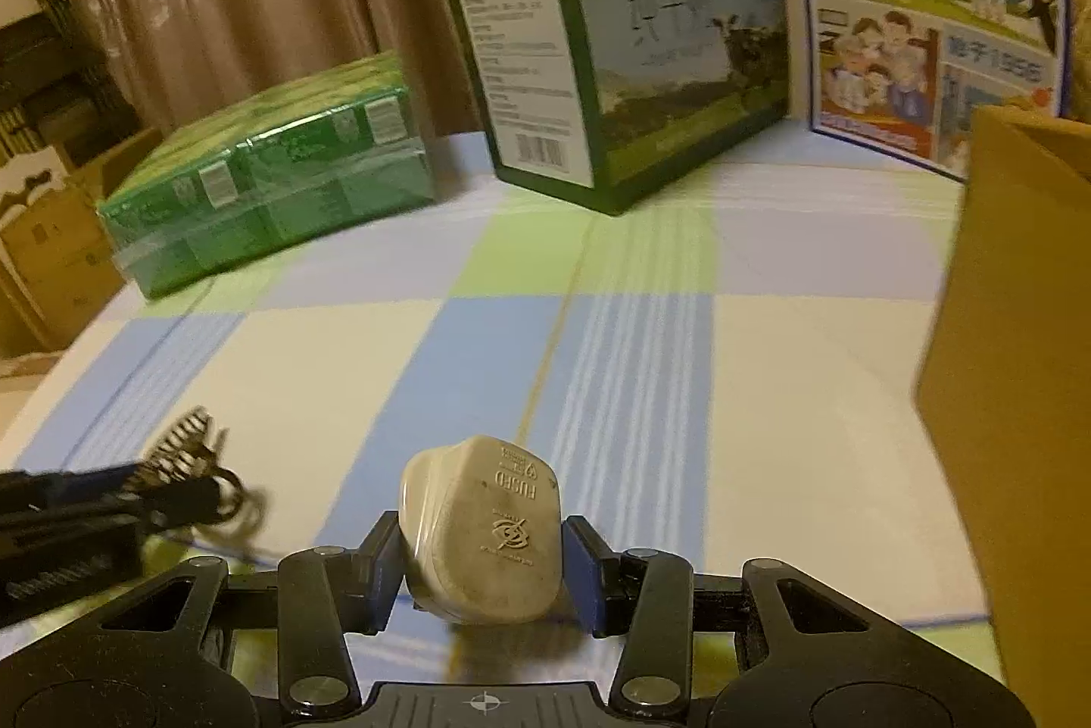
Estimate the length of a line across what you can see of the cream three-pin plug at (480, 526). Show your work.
Actual size ≈ 4.5 cm
Endpoints: (480, 435), (480, 624)
Size in pixels = 624 - 435 = 189 px
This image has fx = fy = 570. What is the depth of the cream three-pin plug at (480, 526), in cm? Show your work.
Distance = focal length × actual size / size in pixels = 570 × 4.5 / 189 = 13.6 cm
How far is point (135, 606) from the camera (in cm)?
7.0
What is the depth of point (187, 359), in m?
0.341
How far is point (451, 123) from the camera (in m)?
1.260
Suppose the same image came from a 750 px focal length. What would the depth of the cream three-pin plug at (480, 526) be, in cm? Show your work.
Distance = focal length × actual size / size in pixels = 750 × 4.5 / 189 = 17.9 cm
